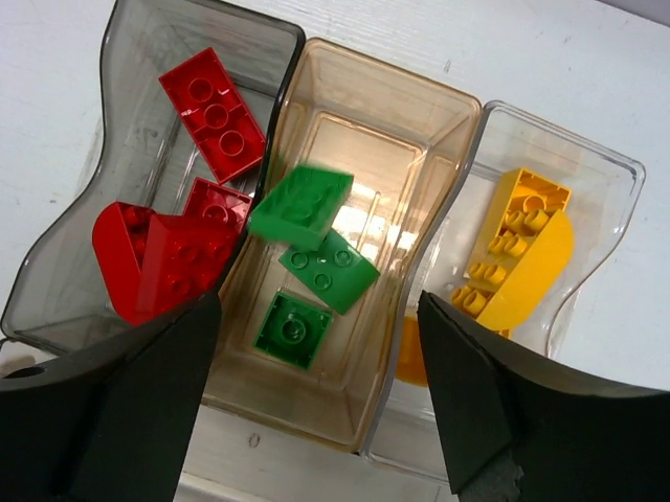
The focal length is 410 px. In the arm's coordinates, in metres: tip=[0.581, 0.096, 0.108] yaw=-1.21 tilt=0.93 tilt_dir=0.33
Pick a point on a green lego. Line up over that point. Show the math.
Green lego: pixel (294, 328)
Where the gripper would land: (318, 294)
Error right in the picture ≈ -0.012 m
Error up in the picture ≈ -0.018 m
Picture right, in the arm's axes = (cos(yaw), sin(yaw)) = (cos(-1.21), sin(-1.21)) = (0.353, -0.936)
Picture up, in the arm's axes = (-sin(yaw), cos(yaw)) = (0.936, 0.353)
Move = error right × picture right + error up × picture up = -0.012 × (0.353, -0.936) + (-0.018) × (0.936, 0.353) = (-0.021, 0.005) m
Goal = tip + move = (0.581, 0.096) + (-0.021, 0.005) = (0.560, 0.101) m
Length of the move = √((-0.021)² + 0.005²) = 0.022 m
Lined up before moving (within 0.02 m)? 0.022 ≥ 0.02, so no
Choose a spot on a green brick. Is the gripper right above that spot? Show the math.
Green brick: pixel (336, 272)
Where the gripper would land: (318, 294)
Error right in the picture ≈ 0.009 m
Error up in the picture ≈ 0.012 m
Picture right, in the arm's axes = (cos(yaw), sin(yaw)) = (cos(-1.21), sin(-1.21)) = (0.353, -0.936)
Picture up, in the arm's axes = (-sin(yaw), cos(yaw)) = (0.936, 0.353)
Move = error right × picture right + error up × picture up = 0.009 × (0.353, -0.936) + 0.012 × (0.936, 0.353) = (0.014, -0.004) m
Goal = tip + move = (0.581, 0.096) + (0.014, -0.004) = (0.595, 0.092) m
Length of the move = √(0.014² + (-0.004)²) = 0.015 m
Lined up (within 0.02 m)? 0.015 < 0.02, so yes
